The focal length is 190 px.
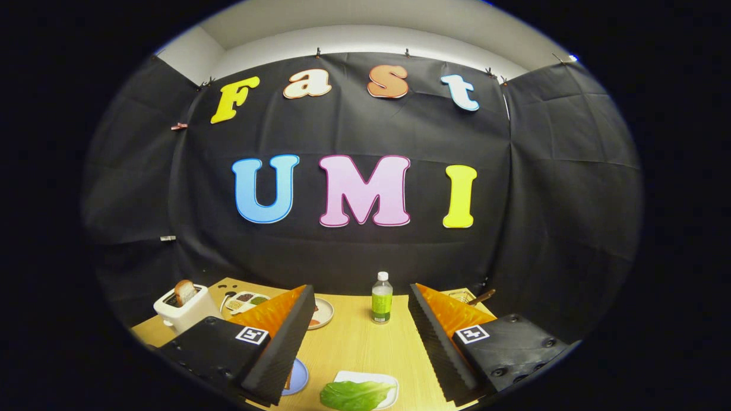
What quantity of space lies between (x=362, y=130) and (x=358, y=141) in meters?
0.057

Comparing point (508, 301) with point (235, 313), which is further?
point (508, 301)

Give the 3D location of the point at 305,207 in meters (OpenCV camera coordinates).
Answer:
(-0.237, 0.009, 0.745)

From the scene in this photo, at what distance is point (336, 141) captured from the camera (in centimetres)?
73.8

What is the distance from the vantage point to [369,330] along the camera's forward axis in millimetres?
477

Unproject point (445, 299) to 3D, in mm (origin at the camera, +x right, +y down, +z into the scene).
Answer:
(53, 70, 106)

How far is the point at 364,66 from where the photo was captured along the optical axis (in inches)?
28.47

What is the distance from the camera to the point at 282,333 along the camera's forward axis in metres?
0.070

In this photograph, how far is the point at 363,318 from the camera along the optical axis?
54.6cm

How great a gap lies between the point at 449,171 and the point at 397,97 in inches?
17.46

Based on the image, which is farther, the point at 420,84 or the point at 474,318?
the point at 420,84

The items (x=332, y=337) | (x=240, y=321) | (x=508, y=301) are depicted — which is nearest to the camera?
(x=240, y=321)

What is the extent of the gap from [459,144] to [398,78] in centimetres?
47.0

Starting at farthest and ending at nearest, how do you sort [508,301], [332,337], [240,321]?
[508,301], [332,337], [240,321]

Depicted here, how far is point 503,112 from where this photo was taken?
30.07 inches

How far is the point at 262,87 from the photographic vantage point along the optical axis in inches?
27.92

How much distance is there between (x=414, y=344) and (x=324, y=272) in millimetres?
494

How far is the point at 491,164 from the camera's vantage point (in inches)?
30.55

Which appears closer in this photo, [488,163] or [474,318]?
[474,318]

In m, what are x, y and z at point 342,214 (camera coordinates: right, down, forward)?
(-0.090, 0.041, 0.750)

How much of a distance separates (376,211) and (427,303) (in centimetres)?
65.4

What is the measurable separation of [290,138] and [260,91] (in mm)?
409

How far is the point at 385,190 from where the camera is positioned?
0.752m
